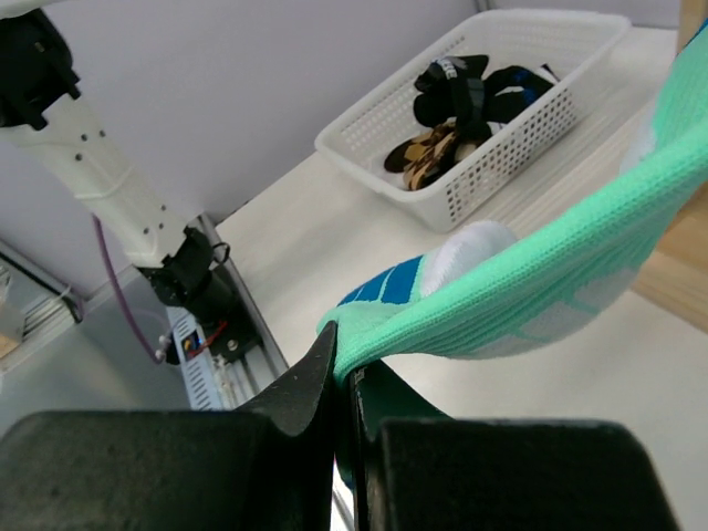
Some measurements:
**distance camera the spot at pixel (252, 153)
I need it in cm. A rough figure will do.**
85 centimeters

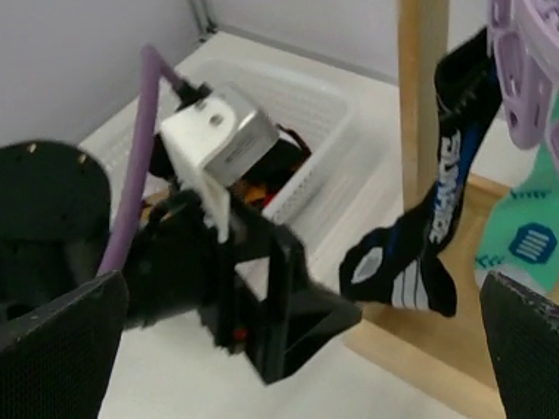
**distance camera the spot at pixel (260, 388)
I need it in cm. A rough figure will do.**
58 centimeters

